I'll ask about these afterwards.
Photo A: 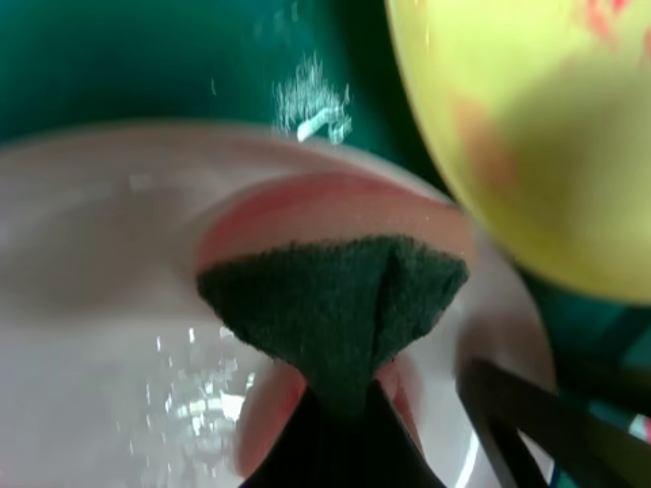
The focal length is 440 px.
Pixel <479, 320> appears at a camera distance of 0.127 m.
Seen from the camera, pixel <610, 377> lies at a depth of 0.114 m.
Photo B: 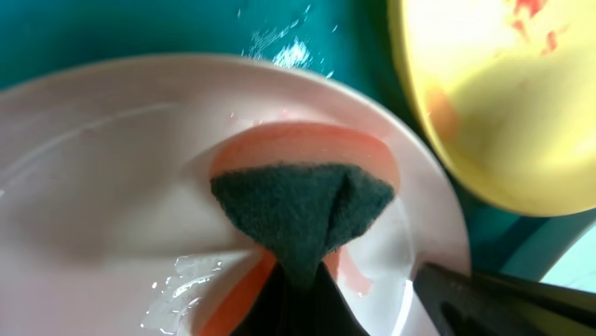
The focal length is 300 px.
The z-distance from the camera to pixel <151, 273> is 0.105 m.
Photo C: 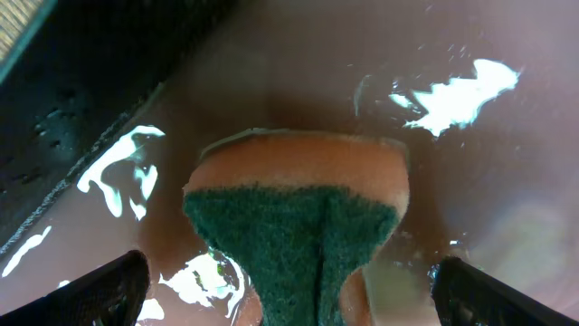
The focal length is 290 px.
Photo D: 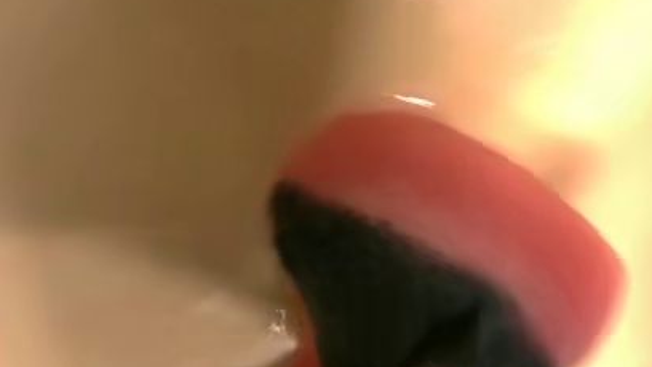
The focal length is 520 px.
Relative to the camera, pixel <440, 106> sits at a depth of 0.087 m.
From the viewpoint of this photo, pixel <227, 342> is 0.105 m away.
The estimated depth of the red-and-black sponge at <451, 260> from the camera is 0.098 m.
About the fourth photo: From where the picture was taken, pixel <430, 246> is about 0.097 m away.
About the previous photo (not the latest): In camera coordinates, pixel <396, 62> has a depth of 0.075 m.
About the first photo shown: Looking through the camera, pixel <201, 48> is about 0.095 m away.
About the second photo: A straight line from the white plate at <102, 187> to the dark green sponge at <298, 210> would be 0.061 m long.
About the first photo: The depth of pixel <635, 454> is 0.082 m.
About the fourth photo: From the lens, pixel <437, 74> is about 0.085 m away.
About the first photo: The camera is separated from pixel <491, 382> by 0.115 m.
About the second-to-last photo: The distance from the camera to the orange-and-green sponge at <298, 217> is 0.073 m.
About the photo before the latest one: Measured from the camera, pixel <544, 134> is 0.081 m away.
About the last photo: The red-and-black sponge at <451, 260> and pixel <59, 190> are 0.072 m apart.
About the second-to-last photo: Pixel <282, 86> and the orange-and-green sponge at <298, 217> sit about 0.035 m from each other.
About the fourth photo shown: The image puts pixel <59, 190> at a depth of 0.094 m.
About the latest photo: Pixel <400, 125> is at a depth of 0.089 m.
